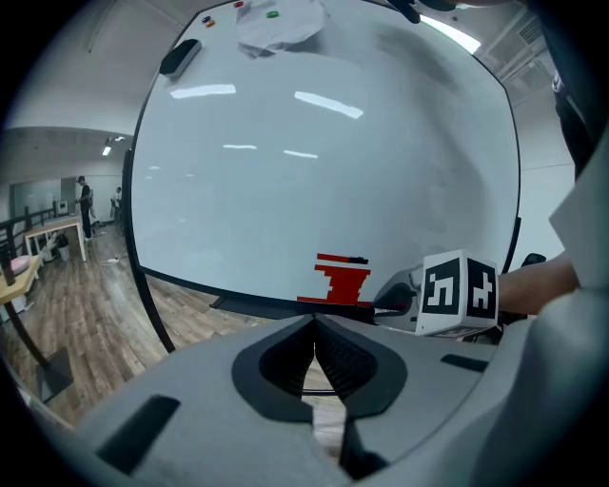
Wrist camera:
Operator: How far apart are the spot at pixel (345, 175) and the spot at pixel (354, 300) in real space, point to point?
A. 4.8 centimeters B. 10.5 centimeters C. 2.2 centimeters D. 23.0 centimeters
Robot: D.
Operator: I'd like the distance from the camera to the spot at pixel (298, 281).
A. 138.5 centimeters B. 79.3 centimeters C. 26.0 centimeters D. 45.4 centimeters
Robot: C.
Operator: If I'm looking through this camera, how far away is the spot at pixel (346, 218)?
A. 22.9 centimeters B. 10.5 centimeters C. 2.2 centimeters D. 4.9 centimeters
Robot: A.
Operator: Is distance camera to the spot at pixel (345, 175) smaller than 30 centimeters?
A. No B. Yes
Robot: B.
Operator: Taking depth into account, what's the distance between the spot at pixel (325, 244) and the spot at pixel (179, 280)?
A. 17.7 centimeters B. 34.3 centimeters C. 9.2 centimeters
Robot: B.
Operator: Estimate how far from the lens the spot at pixel (354, 300) is.
A. 9.8 centimeters B. 26.8 centimeters C. 16.2 centimeters D. 44.2 centimeters
Robot: B.
Operator: I need to know which is nearer the camera, the spot at pixel (179, 280) or the spot at pixel (366, 179).
A. the spot at pixel (179, 280) B. the spot at pixel (366, 179)
Robot: B.
